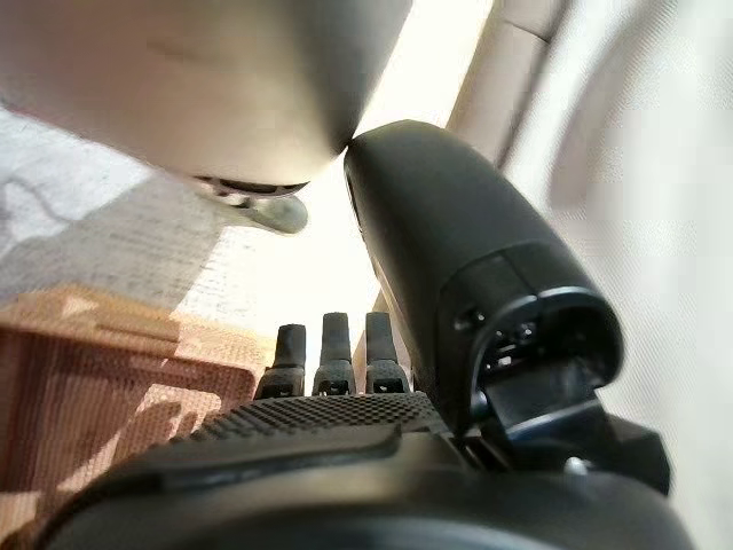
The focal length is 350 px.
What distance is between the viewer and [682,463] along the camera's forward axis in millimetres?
301

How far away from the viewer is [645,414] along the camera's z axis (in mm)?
304

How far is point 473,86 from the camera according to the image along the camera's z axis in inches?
19.20

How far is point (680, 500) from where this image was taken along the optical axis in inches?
11.98

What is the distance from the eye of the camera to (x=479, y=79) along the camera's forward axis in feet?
1.591

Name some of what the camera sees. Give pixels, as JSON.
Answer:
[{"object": "brown basket-like container", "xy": [103, 390]}]
